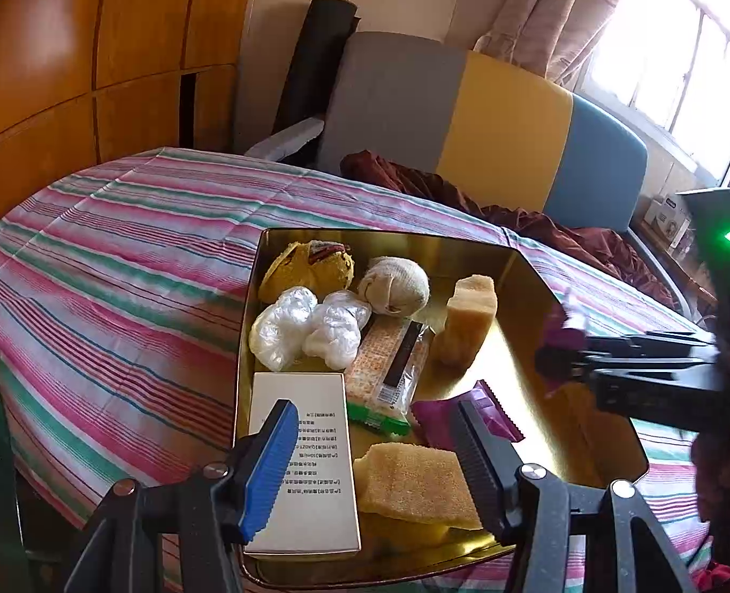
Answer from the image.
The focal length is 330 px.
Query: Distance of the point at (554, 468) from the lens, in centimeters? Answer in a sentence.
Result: Relative to the camera, the point at (554, 468) sits at a depth of 20.0 centimeters.
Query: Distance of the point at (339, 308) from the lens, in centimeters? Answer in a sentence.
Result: Relative to the camera, the point at (339, 308) sits at a depth of 24.1 centimeters.
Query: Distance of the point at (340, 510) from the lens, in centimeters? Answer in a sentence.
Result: Relative to the camera, the point at (340, 510) sits at a depth of 11.8 centimeters.
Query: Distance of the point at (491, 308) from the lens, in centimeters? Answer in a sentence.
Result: Relative to the camera, the point at (491, 308) sits at a depth of 23.4 centimeters.
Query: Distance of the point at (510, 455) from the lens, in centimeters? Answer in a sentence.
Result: Relative to the camera, the point at (510, 455) sits at a depth of 7.8 centimeters.
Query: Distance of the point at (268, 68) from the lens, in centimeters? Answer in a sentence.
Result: Relative to the camera, the point at (268, 68) sits at a depth of 107.1 centimeters.
